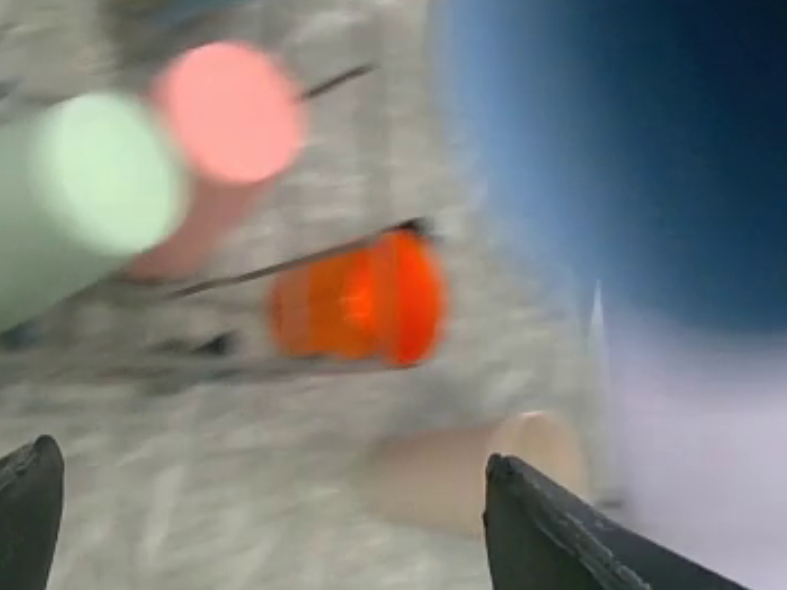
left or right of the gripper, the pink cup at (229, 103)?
Left, that's it.
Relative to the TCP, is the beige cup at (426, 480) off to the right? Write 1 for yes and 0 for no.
1
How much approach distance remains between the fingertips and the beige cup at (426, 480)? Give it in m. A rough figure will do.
Roughly 0.22 m.
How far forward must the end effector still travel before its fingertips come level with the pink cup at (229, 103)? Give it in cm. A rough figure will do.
23 cm more.
